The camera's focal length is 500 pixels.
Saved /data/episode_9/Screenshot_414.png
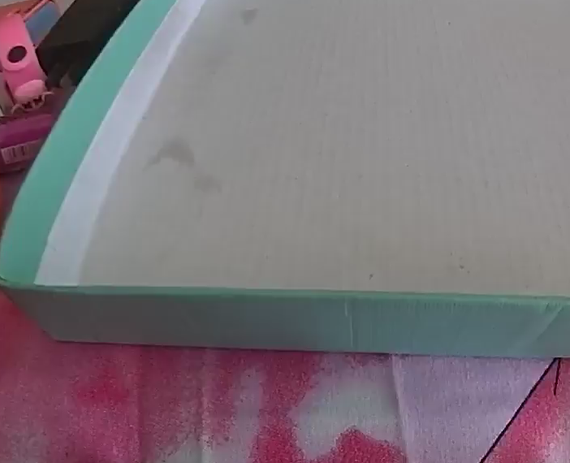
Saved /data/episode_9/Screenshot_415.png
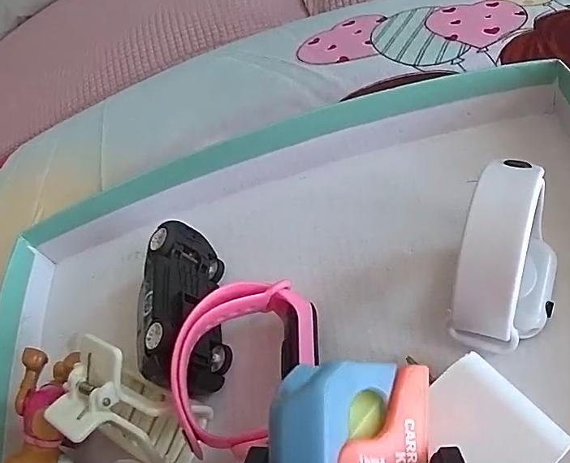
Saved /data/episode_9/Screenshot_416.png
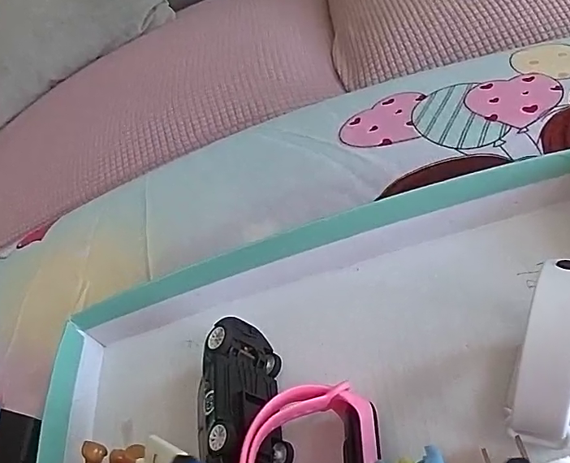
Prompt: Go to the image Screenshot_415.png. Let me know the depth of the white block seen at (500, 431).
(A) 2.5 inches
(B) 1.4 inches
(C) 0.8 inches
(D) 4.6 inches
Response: (D) 4.6 inches

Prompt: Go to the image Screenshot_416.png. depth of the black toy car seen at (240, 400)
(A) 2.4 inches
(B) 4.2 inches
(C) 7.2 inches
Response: (C) 7.2 inches

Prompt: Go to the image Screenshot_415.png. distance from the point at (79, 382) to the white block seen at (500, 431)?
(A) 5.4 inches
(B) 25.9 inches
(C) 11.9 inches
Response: (A) 5.4 inches

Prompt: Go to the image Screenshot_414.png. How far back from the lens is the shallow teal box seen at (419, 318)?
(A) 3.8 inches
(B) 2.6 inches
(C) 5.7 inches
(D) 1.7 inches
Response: (A) 3.8 inches

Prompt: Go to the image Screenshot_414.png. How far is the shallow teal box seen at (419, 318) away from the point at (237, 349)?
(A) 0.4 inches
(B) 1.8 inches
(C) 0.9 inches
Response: (B) 1.8 inches

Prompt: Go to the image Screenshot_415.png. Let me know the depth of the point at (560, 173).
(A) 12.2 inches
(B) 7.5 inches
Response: (B) 7.5 inches

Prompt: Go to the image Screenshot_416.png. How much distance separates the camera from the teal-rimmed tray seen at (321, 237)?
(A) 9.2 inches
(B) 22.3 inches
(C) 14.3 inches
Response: (A) 9.2 inches

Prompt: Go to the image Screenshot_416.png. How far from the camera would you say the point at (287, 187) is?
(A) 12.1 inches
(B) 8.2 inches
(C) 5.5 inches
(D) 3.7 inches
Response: (A) 12.1 inches

